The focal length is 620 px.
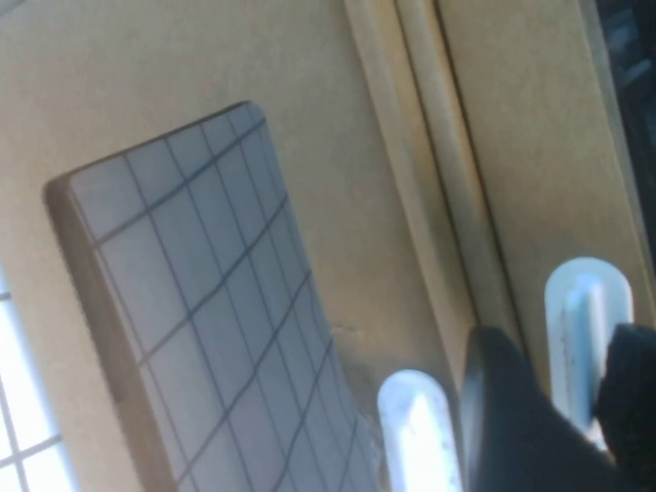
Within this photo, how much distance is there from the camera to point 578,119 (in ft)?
0.42

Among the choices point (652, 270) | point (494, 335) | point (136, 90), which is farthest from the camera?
point (136, 90)

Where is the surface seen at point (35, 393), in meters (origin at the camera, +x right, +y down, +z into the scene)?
(-0.092, 0.046, 0.203)

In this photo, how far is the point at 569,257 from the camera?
13.4 centimetres

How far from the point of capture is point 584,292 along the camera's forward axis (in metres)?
0.13

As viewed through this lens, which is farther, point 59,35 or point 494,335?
point 59,35

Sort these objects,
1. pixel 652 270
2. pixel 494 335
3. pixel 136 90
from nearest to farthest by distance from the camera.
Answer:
pixel 494 335 → pixel 652 270 → pixel 136 90

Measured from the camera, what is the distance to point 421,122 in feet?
0.45

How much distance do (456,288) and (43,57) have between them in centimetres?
12.4

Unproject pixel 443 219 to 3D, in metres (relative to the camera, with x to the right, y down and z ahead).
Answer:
(0.028, -0.008, 0.140)

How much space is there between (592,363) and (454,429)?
0.04 meters

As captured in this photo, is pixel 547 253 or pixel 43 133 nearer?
pixel 547 253

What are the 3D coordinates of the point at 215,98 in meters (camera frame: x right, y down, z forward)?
(-0.025, -0.038, 0.151)

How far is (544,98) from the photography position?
129mm

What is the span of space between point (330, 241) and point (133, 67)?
6.7 cm

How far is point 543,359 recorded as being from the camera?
0.468ft

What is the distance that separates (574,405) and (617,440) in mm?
14

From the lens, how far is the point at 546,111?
0.425ft

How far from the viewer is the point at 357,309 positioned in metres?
0.15

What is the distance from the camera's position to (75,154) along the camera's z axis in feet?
0.56

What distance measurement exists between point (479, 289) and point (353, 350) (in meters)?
0.04

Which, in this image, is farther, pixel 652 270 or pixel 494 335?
pixel 652 270

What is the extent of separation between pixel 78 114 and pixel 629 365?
0.14 meters
